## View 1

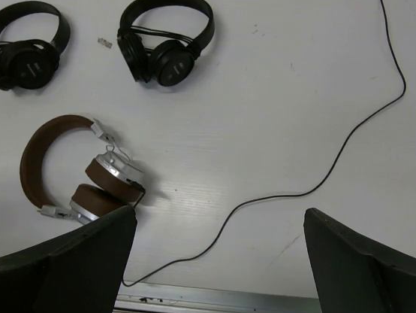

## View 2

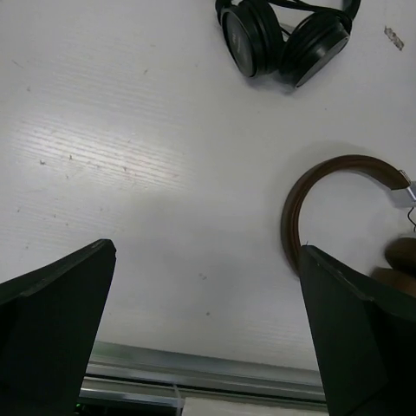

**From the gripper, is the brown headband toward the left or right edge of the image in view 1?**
Left.

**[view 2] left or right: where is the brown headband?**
Right.

